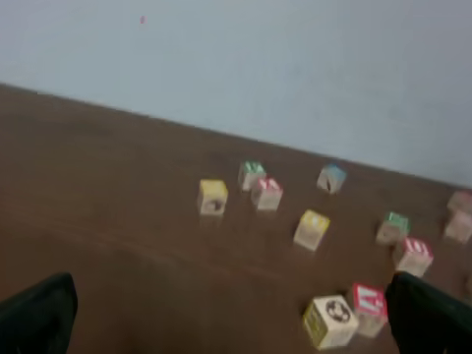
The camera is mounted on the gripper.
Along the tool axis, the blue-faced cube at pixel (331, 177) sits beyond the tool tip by thirty-seven centimetres.
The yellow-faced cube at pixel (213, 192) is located twenty-nine centimetres from the end effector's fingertips.
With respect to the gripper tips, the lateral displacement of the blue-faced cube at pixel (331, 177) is sixteen centimetres to the right.
